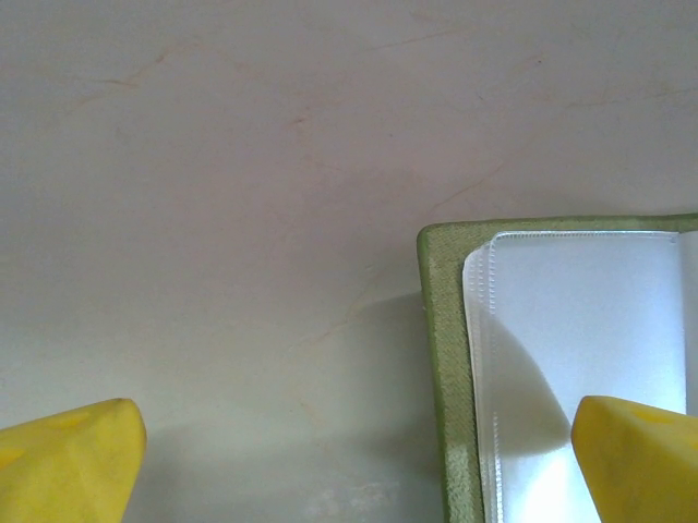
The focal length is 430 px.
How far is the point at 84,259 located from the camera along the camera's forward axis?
118 millimetres

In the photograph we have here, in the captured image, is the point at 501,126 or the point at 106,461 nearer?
the point at 106,461

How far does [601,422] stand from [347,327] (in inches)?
2.49

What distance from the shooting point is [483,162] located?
4.81 inches

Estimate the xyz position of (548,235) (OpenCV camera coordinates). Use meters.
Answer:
(0.054, -0.007, 0.116)

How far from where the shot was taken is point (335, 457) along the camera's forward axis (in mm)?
119

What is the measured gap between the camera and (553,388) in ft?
0.380

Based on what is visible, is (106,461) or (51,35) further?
(51,35)

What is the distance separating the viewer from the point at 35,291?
11.7cm

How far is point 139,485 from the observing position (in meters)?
0.117

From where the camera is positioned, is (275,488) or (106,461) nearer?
(106,461)

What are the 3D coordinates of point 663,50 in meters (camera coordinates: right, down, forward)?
(0.092, -0.062, 0.125)

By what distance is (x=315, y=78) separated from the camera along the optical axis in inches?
4.76

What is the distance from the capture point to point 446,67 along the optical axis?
4.82 inches

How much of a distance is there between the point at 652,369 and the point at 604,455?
0.160 feet

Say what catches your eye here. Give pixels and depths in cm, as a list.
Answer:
- worktop (219, 163): 12.0 cm

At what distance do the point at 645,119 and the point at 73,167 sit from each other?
0.538 feet

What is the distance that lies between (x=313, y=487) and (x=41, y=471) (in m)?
0.072
